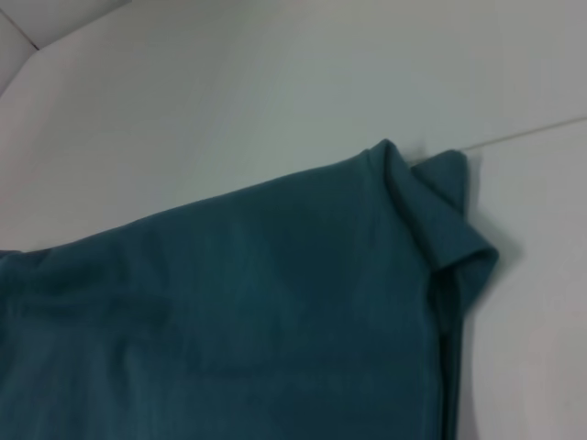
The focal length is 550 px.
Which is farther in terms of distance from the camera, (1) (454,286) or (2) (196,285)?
(2) (196,285)

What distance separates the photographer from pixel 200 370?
35.9 centimetres

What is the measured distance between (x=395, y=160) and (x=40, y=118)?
65.7 centimetres

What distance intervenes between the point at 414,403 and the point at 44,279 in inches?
15.23

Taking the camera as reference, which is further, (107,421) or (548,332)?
(107,421)

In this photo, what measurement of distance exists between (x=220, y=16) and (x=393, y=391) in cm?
60.8

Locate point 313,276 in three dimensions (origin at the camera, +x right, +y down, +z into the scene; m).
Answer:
(0.010, 0.035, 0.360)

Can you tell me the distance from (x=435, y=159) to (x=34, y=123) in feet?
2.27

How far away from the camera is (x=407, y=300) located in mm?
314

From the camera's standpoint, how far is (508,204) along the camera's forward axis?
326mm

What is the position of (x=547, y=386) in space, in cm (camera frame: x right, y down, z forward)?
(11.3, 7.5, 25.5)

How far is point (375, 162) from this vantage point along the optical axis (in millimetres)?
400

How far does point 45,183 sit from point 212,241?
34.6 centimetres

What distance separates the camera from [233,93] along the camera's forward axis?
0.59m

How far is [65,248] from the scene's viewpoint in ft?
1.78

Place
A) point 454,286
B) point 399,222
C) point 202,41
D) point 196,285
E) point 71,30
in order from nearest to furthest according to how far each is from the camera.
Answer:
point 454,286
point 399,222
point 196,285
point 202,41
point 71,30

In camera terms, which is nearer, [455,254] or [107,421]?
[455,254]

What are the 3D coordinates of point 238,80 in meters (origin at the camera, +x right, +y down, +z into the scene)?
(-0.065, -0.154, 0.602)

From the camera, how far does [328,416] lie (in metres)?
0.29

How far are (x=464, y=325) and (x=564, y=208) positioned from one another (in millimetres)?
86

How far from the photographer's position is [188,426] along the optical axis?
0.33m

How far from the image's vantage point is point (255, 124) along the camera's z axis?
0.52 meters

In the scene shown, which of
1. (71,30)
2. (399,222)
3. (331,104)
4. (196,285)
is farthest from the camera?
(71,30)
